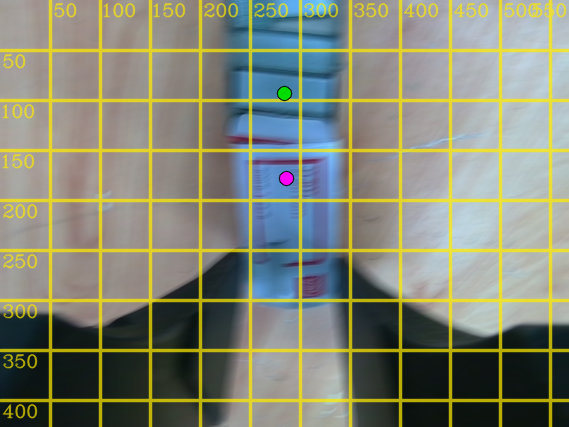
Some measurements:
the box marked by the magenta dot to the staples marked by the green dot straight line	1 inch
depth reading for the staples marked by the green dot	5 inches
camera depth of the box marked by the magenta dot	5 inches
